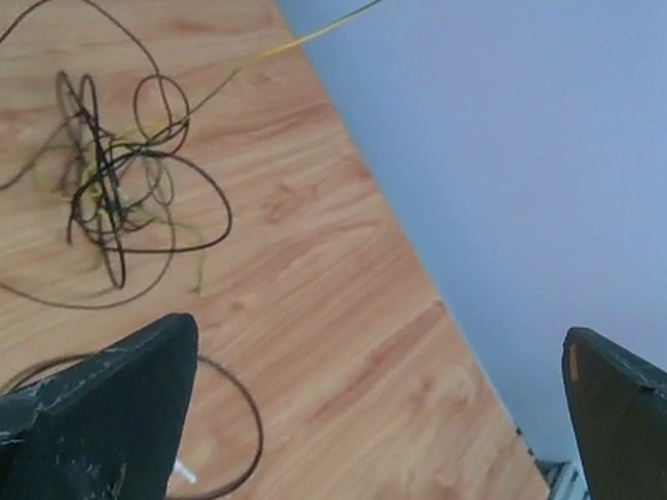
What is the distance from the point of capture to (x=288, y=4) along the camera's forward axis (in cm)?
80.7

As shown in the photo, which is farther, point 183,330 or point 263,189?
point 263,189

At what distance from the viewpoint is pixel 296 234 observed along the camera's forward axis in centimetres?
60.8

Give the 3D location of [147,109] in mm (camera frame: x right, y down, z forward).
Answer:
(-150, -114, 542)

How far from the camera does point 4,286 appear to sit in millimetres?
409

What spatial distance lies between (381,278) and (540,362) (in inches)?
9.80

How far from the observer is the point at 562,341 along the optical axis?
0.750 metres

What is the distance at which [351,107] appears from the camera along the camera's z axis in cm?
80.4

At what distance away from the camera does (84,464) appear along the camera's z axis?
9.8 centimetres

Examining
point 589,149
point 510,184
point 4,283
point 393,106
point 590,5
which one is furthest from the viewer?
point 393,106

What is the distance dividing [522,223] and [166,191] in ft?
1.322

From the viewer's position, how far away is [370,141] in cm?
80.4

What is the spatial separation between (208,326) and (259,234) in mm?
108

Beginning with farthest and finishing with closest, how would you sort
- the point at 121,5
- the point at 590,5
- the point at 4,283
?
the point at 590,5 > the point at 121,5 > the point at 4,283

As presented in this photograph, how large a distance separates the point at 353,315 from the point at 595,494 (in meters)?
0.500

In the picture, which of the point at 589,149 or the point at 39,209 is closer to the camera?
the point at 39,209

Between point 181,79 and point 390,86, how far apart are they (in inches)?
10.87

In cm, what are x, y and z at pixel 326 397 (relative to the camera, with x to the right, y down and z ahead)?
(-0.5, 12.5, 55.8)

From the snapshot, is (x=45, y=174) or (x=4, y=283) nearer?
(x=4, y=283)

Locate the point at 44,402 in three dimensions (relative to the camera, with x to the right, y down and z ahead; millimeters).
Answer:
(-41, 22, 96)

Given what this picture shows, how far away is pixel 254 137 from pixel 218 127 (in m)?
0.042

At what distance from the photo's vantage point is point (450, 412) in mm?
665

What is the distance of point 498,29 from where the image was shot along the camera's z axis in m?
0.676
